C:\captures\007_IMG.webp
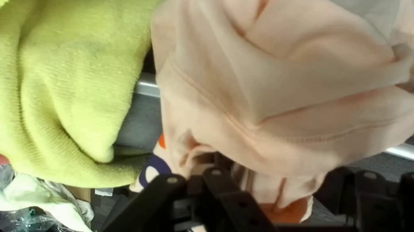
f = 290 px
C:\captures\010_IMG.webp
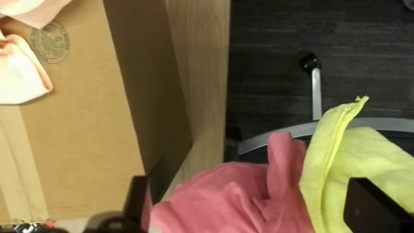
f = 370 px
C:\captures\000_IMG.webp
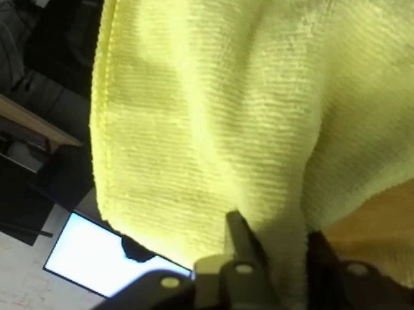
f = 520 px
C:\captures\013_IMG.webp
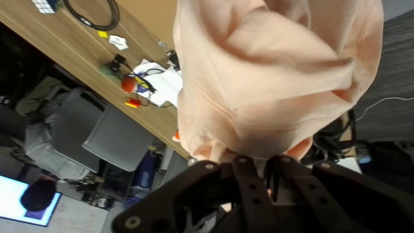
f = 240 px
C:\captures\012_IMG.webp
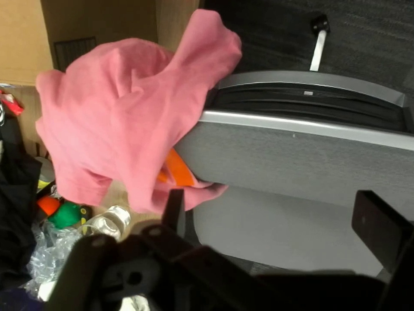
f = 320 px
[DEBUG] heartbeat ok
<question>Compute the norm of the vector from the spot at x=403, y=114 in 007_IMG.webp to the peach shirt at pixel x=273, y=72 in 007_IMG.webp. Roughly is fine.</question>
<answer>Going straight from the spot at x=403, y=114 in 007_IMG.webp to the peach shirt at pixel x=273, y=72 in 007_IMG.webp covers 6 centimetres.</answer>
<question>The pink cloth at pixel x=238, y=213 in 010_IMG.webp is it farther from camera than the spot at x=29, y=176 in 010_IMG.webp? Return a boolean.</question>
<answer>False</answer>
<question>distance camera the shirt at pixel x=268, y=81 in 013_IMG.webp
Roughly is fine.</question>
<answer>The camera sees the shirt at pixel x=268, y=81 in 013_IMG.webp at a depth of 13 centimetres.</answer>
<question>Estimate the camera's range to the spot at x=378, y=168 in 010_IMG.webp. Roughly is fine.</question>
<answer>The spot at x=378, y=168 in 010_IMG.webp is at a depth of 37 centimetres.</answer>
